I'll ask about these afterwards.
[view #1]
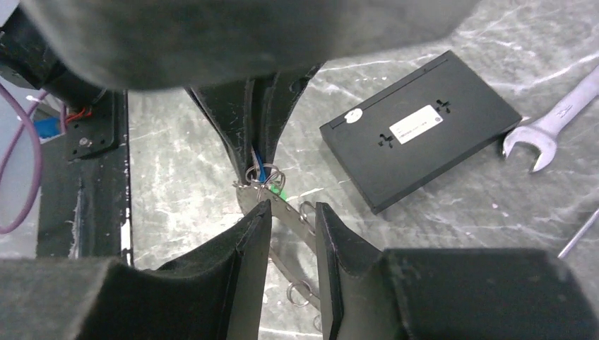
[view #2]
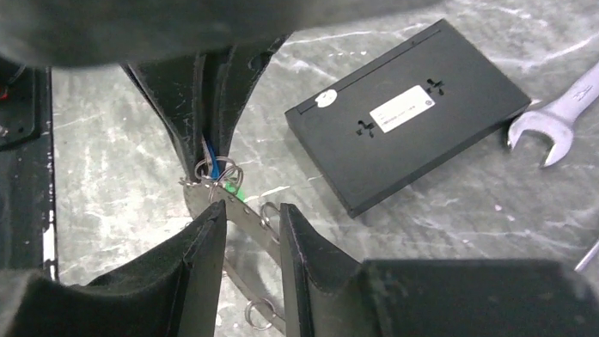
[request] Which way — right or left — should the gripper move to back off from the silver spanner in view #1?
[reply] Left
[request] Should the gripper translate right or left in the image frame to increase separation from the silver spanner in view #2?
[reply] Left
